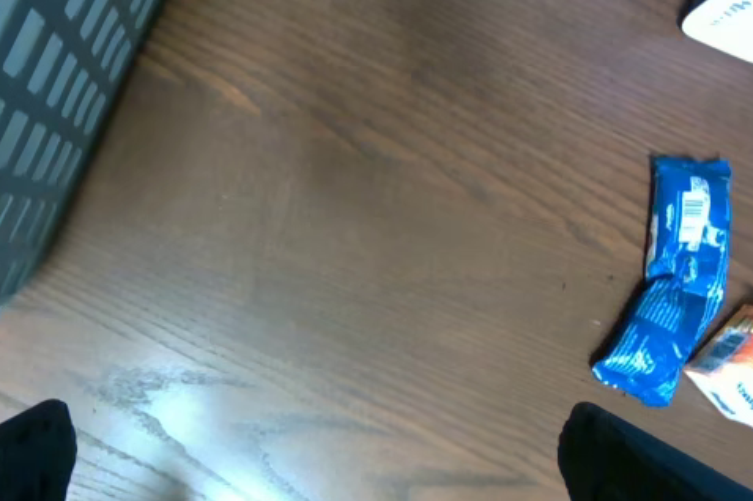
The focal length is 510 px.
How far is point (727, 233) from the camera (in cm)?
36.4
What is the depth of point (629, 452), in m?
0.074
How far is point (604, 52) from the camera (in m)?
0.391
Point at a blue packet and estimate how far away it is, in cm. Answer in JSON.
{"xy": [679, 303], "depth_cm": 36.7}
